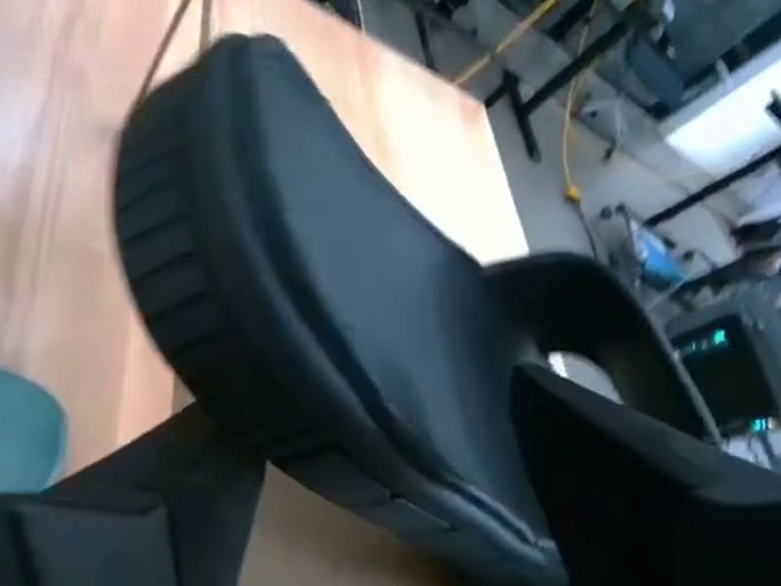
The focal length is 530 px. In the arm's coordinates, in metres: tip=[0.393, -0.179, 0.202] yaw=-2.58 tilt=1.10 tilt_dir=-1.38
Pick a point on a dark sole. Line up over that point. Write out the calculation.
Dark sole: at (305, 358)
Spot straight below the gripper: (113, 543)
Gap right in the picture ≈ -0.036 m (measured in the arm's xy plane; from this camera angle, the point appears right of the landing spot)
Gap up in the picture ≈ -0.016 m (measured in the arm's xy plane; from this camera angle, the point appears above the landing spot)
Picture right, in the arm's axes = (cos(yaw), sin(yaw)) = (cos(-2.58), sin(-2.58)) = (-0.846, -0.533)
Picture up, in the arm's axes = (-sin(yaw), cos(yaw)) = (0.533, -0.846)
Move = gap right * picture right + gap up * picture up = -0.036 * (-0.846, -0.533) + (-0.016) * (0.533, -0.846) = (0.022, 0.033) m
Goal = tip + move = (0.393, -0.179) + (0.022, 0.033) = (0.415, -0.146) m
Length of the move = sqrt(0.022^2 + 0.033^2) = 0.040 m
Lined up already (within 0.02 m)? 0.040 >= 0.02, so no
